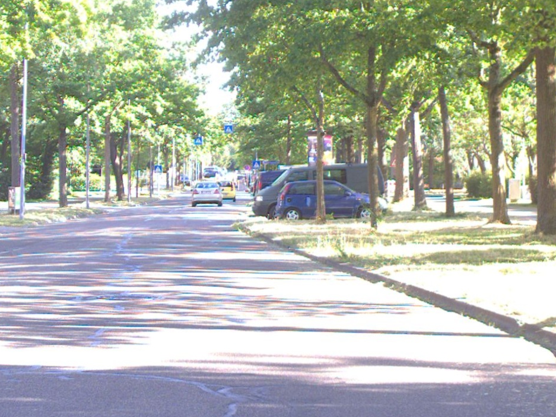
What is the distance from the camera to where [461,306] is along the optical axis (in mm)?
24895

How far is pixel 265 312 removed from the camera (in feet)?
75.7

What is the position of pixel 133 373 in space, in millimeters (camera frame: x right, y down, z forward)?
(-1123, 1272, 15740)

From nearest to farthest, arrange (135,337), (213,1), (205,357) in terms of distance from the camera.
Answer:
(205,357) → (135,337) → (213,1)

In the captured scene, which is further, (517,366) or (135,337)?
(135,337)

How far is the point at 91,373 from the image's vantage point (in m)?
15.6

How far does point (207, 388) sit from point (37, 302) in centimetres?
973

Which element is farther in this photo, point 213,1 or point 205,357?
point 213,1

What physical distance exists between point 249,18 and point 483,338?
3089 cm

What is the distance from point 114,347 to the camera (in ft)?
58.9

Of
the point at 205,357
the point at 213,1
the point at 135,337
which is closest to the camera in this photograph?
the point at 205,357

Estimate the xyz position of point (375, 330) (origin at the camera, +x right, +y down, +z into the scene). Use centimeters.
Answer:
(99, 123, 2070)

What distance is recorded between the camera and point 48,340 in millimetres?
18624

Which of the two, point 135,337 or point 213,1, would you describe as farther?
point 213,1

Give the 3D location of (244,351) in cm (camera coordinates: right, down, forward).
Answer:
(-29, 124, 1780)

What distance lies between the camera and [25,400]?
1372 cm

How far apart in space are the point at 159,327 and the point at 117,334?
1025 millimetres

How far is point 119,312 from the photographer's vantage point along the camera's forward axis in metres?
22.5

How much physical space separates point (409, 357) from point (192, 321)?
165 inches

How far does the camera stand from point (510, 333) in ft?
67.9

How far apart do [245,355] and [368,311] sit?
20.7 ft

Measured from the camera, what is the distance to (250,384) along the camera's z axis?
15.0 metres

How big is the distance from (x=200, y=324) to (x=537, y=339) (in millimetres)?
3420
